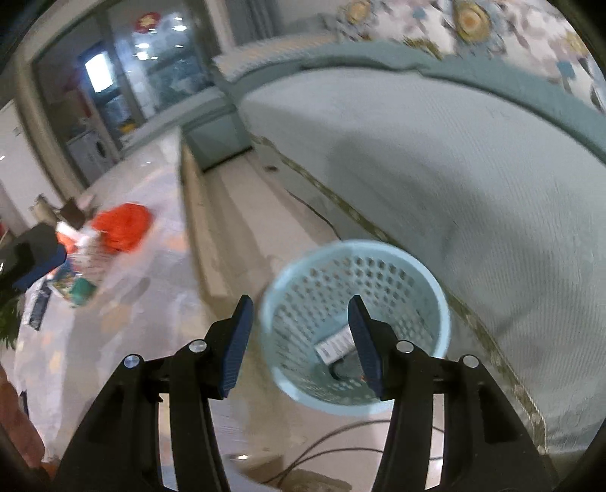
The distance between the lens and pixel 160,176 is 44.5 cm.
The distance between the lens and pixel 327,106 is 44.2 cm.
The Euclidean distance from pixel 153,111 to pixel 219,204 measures 179.0 cm.
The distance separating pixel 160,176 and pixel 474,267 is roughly 62.1 cm.
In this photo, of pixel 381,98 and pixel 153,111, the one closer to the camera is pixel 381,98.
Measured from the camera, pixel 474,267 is 25.4 cm away.
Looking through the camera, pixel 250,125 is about 92.2 cm away.
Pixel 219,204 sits 104.1 cm from the camera.
